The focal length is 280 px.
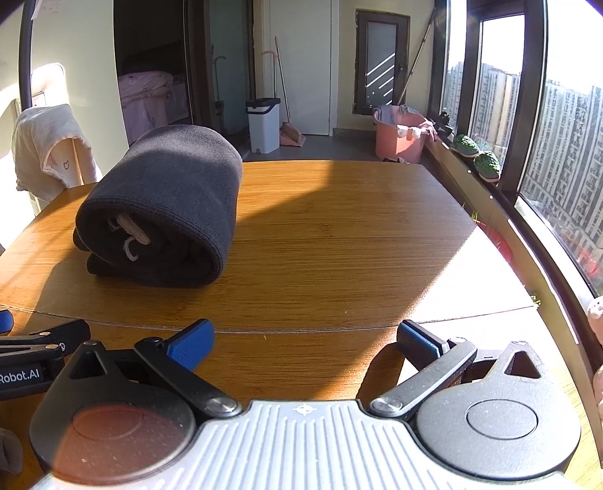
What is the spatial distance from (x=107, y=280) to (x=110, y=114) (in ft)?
2.709

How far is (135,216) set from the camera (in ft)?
0.515

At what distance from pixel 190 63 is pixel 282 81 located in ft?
3.275

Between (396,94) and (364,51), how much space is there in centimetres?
47.5

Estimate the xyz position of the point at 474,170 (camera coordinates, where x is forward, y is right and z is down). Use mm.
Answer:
(1249, 901, -450)

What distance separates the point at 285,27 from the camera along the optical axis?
5.729 ft

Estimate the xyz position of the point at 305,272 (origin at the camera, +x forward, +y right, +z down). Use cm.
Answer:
(19.8, 0.0, 1.2)

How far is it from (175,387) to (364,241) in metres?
0.189

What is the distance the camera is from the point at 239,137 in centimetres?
210.6

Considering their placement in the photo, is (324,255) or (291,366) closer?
(291,366)

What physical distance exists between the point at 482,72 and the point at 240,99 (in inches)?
74.06

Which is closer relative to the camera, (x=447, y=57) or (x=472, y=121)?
(x=472, y=121)

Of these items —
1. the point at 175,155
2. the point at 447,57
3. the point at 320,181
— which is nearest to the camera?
the point at 175,155

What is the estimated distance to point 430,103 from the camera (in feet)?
6.591

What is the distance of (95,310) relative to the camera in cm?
16.2

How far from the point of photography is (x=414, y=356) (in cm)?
11.2

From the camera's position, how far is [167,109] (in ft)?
5.978

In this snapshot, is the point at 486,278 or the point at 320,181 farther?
the point at 320,181

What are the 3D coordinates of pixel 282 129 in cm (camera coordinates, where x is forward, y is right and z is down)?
(210.3, -18.9, -101.3)

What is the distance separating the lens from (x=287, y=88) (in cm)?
207.9

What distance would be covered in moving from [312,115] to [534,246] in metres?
2.042

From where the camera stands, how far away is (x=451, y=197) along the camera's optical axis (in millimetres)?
294

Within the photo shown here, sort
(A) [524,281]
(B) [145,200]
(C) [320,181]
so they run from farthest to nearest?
(A) [524,281] > (C) [320,181] > (B) [145,200]
